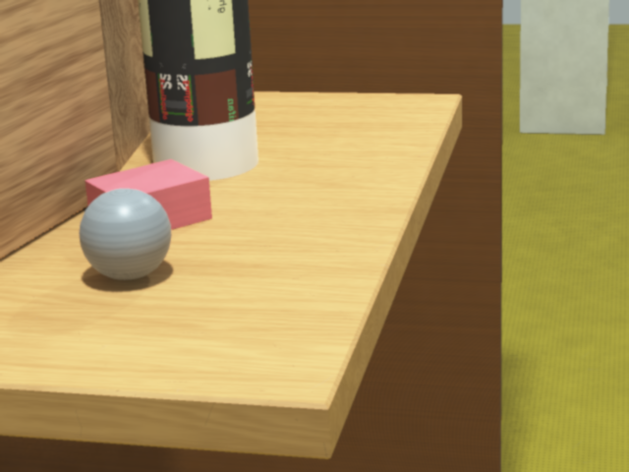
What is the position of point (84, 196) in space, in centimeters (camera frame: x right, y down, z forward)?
(-15.3, -2.6, 89.4)

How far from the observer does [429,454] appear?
5.072 feet

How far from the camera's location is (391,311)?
4.887ft

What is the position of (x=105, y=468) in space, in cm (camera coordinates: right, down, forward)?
(-25.6, 28.5, 165.2)

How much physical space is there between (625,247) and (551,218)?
248 millimetres

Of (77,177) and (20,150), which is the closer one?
(20,150)

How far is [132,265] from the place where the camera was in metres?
0.761

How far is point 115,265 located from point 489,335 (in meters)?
0.782

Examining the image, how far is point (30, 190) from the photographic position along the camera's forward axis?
2.755 ft

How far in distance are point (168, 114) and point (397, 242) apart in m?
0.207

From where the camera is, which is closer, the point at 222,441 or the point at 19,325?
the point at 222,441

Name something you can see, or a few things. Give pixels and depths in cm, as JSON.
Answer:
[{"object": "ball", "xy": [125, 234], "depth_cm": 75.4}]

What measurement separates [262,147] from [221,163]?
7.5cm

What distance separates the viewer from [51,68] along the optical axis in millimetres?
845

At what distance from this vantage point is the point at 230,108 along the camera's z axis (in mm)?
933

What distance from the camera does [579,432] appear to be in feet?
7.787

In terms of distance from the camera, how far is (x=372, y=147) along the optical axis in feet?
3.276

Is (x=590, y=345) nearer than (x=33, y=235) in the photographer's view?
No
